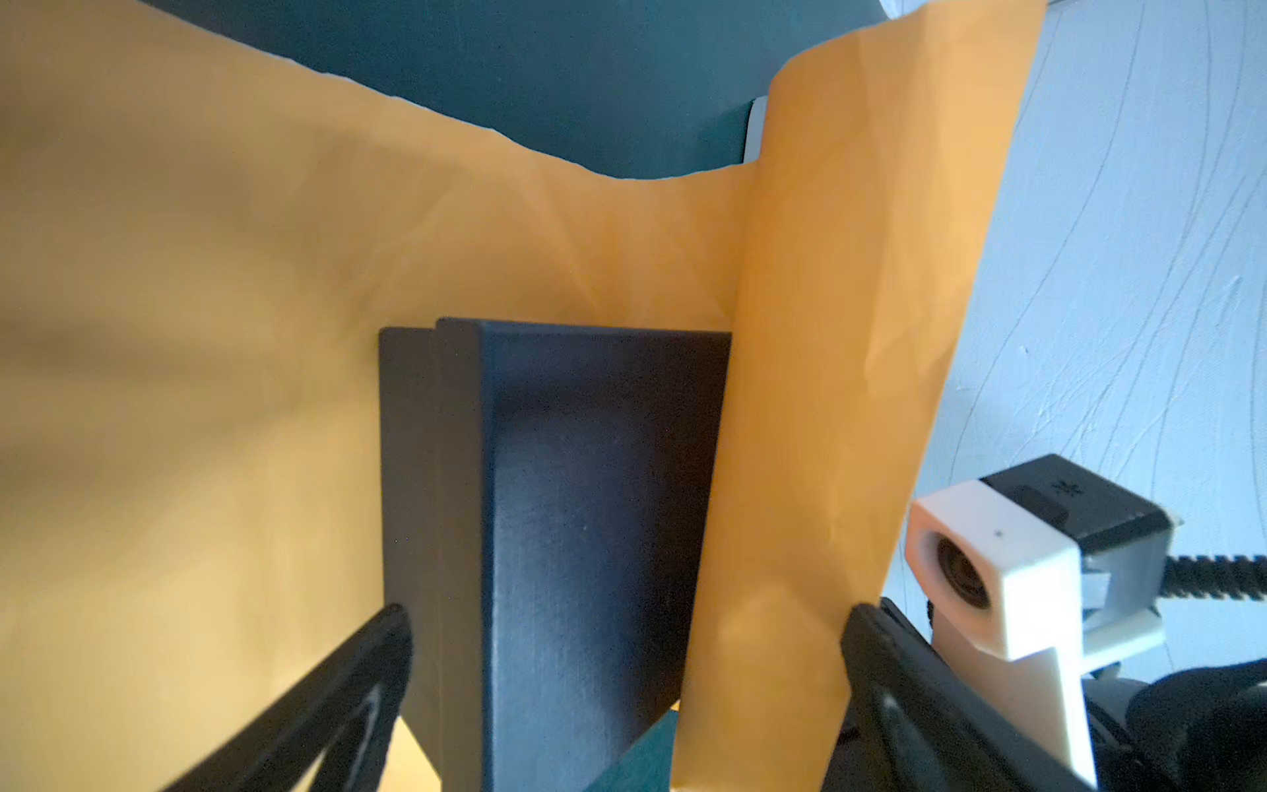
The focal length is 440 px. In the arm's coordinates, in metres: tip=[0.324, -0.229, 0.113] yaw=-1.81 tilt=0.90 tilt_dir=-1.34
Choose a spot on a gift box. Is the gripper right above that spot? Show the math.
Gift box: pixel (589, 520)
Spot straight below the gripper: (562, 597)
Error right in the picture: about 0.009 m
Error up in the picture: about 0.015 m
Picture right, in the arm's axes = (cos(yaw), sin(yaw)) = (cos(-1.81), sin(-1.81)) = (-0.237, -0.972)
Picture up, in the arm's axes = (-sin(yaw), cos(yaw)) = (0.972, -0.237)
Move = error right * picture right + error up * picture up = 0.009 * (-0.237, -0.972) + 0.015 * (0.972, -0.237) = (0.012, -0.012) m
New position = tip + move = (0.324, -0.229) + (0.012, -0.012) = (0.336, -0.241) m
Length of the move = sqrt(0.012^2 + (-0.012)^2) = 0.017 m
Lined up (within 0.02 m)? 0.017 < 0.02, so yes
